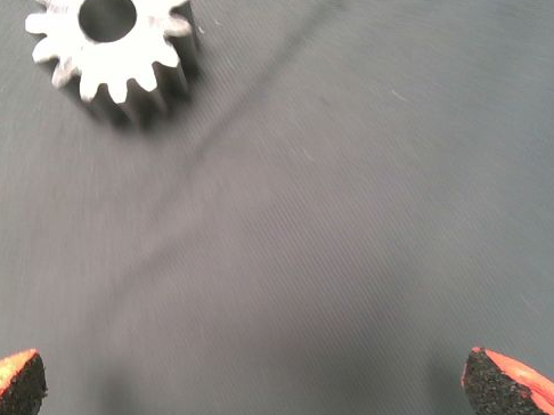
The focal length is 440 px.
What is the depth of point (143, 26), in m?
0.108
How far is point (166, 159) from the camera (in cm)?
12.2
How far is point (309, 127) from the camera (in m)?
0.120
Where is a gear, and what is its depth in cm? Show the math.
Pixel: (130, 39)
Opposite edges: (33, 53), (195, 53)
Apparent span = 195 - 33 = 162 px
True span ≈ 4.2 cm
Depth = focal length · true span / apparent span = 440 · 4.2 / 162 = 11.4 cm
